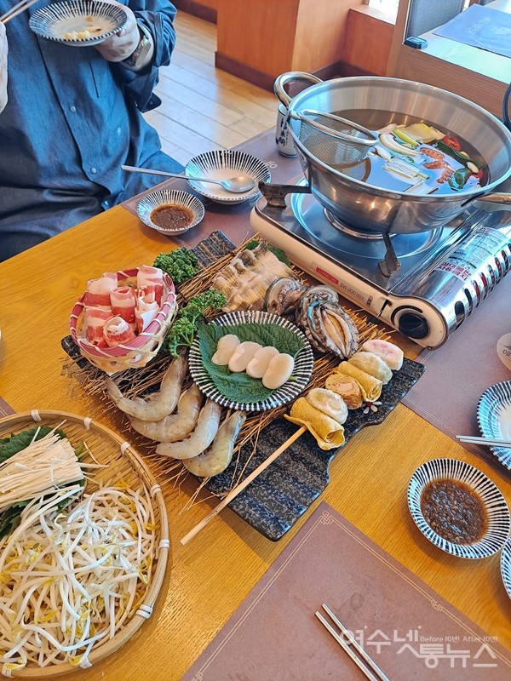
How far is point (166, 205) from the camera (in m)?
0.752
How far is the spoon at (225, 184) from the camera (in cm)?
80.7
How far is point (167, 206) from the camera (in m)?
0.752
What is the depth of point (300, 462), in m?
0.597
